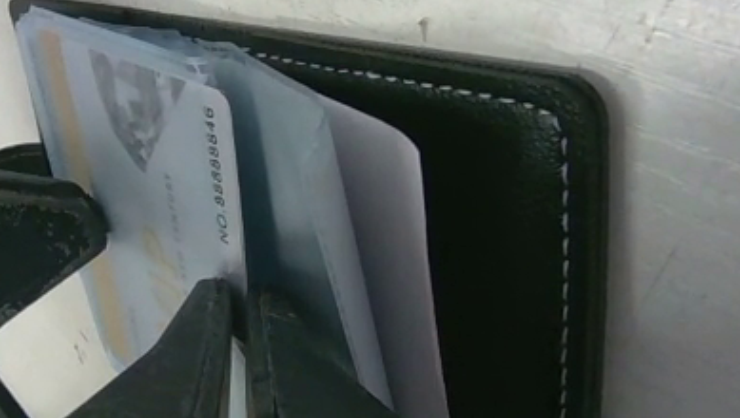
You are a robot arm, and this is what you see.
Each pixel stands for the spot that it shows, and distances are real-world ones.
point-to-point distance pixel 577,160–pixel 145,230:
0.101 meters
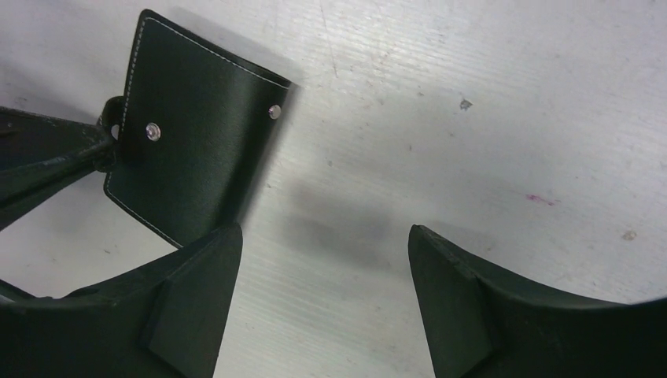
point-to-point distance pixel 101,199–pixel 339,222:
0.153 meters
